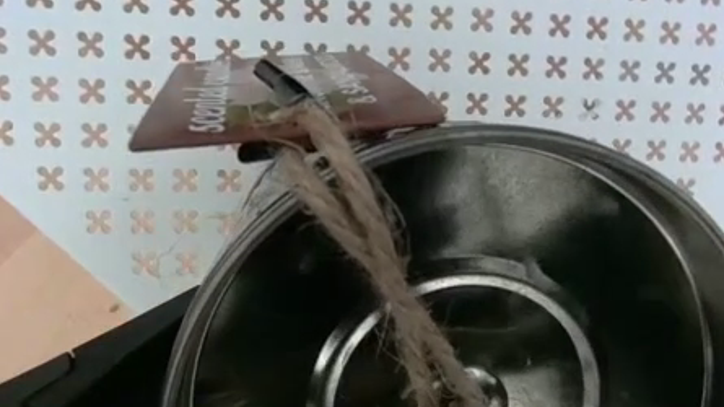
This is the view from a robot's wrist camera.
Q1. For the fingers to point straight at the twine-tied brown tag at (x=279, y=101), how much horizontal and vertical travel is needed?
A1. 0.022 m left / 0.043 m up

